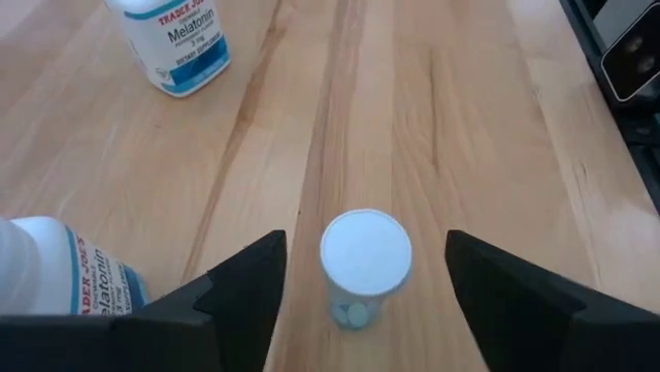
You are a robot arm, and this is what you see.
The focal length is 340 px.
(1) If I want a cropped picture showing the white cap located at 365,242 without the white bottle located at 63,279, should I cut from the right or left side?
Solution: Left.
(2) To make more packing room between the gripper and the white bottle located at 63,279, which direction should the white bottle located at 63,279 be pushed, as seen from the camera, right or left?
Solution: Left.
